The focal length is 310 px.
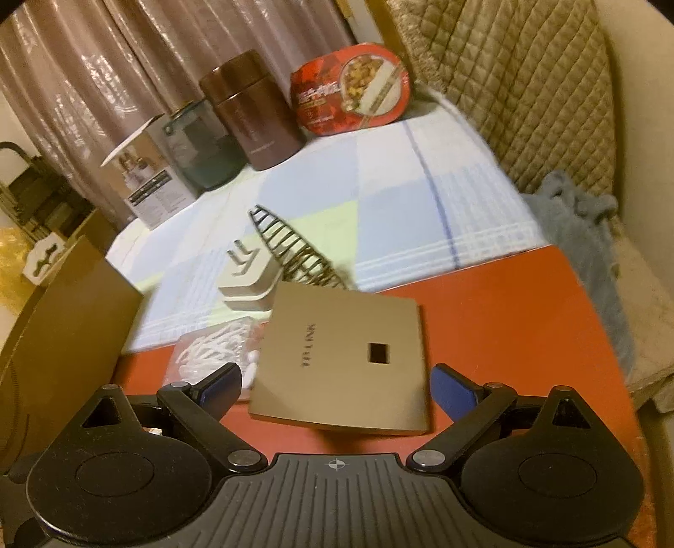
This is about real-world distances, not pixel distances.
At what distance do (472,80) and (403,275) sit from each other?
425 mm

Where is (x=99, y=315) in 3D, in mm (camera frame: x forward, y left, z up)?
(314, 299, -31)

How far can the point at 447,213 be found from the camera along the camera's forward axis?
249 mm

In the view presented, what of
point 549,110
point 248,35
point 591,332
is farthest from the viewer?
point 248,35

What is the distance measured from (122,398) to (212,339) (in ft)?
0.543

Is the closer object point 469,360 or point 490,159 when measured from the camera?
point 469,360

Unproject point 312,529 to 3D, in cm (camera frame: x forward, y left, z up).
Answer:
(3.9, 0.4, -3.8)

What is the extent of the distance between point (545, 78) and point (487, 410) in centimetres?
61.6

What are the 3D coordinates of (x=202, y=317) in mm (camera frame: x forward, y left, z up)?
(301, 136, -27)

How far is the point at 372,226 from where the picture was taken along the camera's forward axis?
0.911 ft

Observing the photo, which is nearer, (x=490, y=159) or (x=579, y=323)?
(x=579, y=323)

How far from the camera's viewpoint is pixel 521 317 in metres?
0.167

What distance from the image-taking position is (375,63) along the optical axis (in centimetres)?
35.5

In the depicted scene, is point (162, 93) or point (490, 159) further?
point (162, 93)

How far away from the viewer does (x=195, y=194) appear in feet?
1.814

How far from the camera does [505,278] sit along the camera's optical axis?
189 millimetres

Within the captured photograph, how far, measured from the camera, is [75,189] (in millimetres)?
1453

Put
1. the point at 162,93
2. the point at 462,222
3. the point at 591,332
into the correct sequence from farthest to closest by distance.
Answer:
1. the point at 162,93
2. the point at 462,222
3. the point at 591,332

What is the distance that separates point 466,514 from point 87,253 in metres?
0.450

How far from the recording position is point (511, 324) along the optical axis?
16.7 centimetres

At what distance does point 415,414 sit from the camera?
0.151 metres

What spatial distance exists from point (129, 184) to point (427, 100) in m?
0.561

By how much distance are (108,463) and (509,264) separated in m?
0.230
